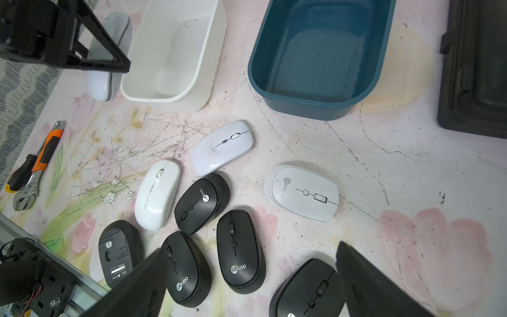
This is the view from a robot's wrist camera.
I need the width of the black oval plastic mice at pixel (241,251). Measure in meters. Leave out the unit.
0.060
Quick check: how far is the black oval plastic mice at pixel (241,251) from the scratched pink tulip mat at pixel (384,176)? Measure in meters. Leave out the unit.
0.209
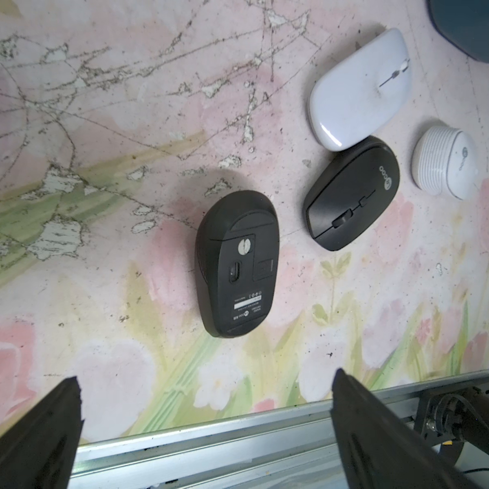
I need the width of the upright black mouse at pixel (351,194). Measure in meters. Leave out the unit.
0.058
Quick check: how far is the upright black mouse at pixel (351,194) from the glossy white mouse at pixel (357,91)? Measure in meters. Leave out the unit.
0.069
